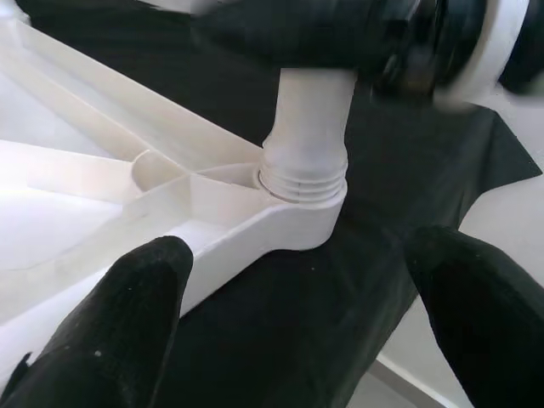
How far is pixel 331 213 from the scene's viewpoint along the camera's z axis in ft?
0.708

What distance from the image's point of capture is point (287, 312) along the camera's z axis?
188 millimetres

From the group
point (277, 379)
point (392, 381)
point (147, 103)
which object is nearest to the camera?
point (277, 379)

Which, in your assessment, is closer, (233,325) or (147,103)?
(233,325)

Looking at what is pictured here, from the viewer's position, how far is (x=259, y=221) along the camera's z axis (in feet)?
0.632

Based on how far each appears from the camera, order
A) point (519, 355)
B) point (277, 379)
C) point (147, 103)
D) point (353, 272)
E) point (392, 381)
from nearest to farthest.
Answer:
point (519, 355)
point (277, 379)
point (353, 272)
point (147, 103)
point (392, 381)

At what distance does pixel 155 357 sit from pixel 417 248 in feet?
0.230

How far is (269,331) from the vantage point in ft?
0.585

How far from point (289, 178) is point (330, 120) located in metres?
0.040

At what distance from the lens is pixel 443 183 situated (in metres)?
0.319

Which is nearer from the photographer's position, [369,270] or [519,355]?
[519,355]

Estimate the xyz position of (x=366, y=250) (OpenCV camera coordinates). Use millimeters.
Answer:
(63, 32, 234)

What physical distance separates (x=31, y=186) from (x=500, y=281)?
0.271 metres

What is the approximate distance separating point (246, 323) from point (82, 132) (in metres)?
0.224

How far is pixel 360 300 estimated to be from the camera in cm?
20.3

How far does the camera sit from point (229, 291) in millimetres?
193

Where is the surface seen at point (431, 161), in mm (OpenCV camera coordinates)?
(158, -42, 346)

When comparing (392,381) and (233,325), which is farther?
(392,381)

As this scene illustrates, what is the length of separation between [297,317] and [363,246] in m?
0.076

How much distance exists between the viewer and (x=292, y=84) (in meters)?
0.174

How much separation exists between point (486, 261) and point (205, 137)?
227 mm

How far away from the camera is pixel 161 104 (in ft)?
0.974

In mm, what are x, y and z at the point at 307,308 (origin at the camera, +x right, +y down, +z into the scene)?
(18, 59, 192)
